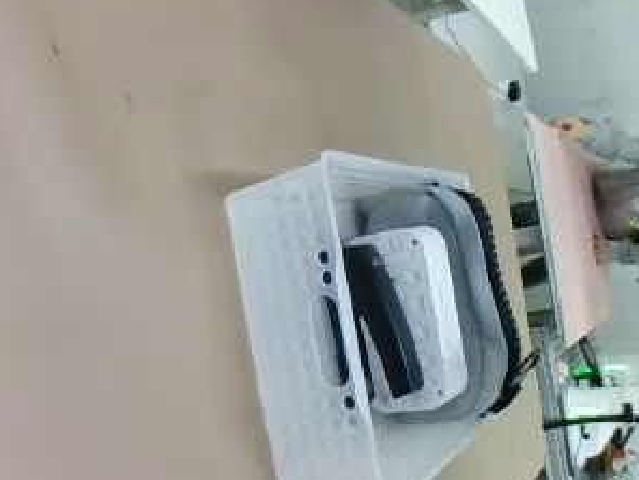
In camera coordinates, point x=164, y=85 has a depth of 0.442 m.
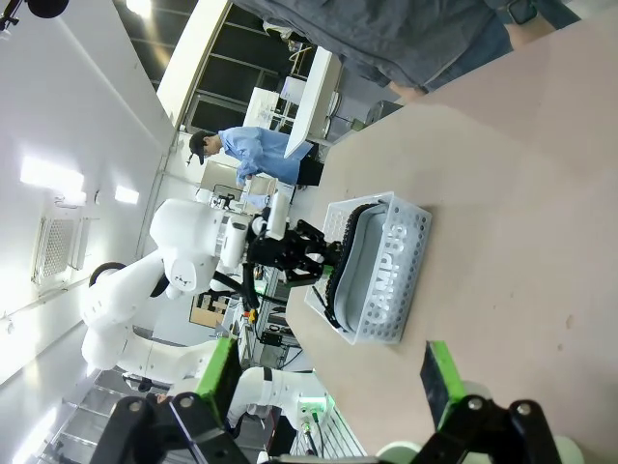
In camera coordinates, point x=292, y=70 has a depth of 5.482 m.
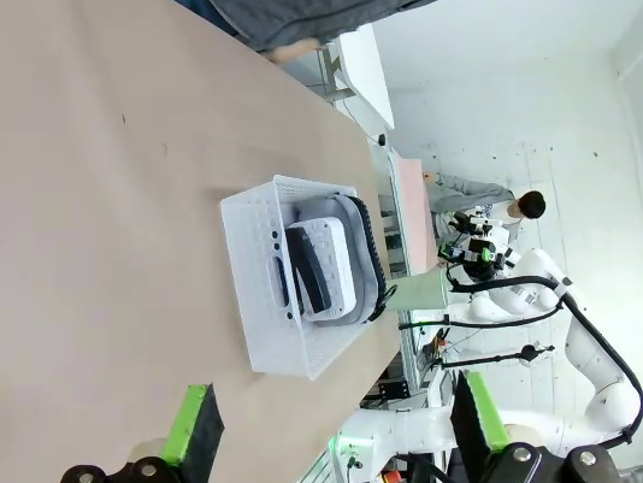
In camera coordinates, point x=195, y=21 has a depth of 0.467 m.
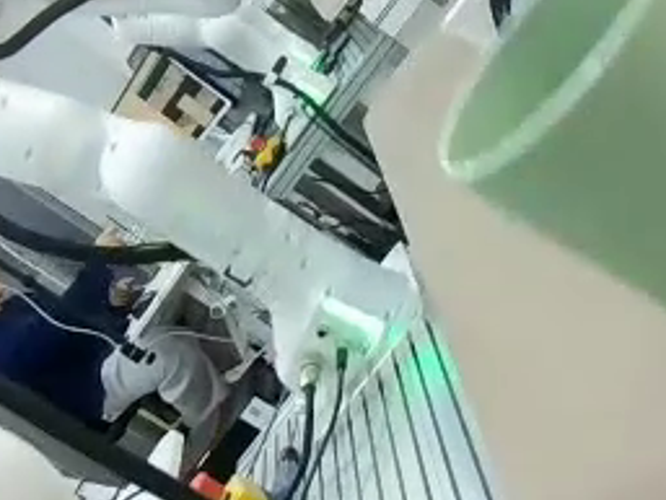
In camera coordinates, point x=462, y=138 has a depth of 0.264 m.
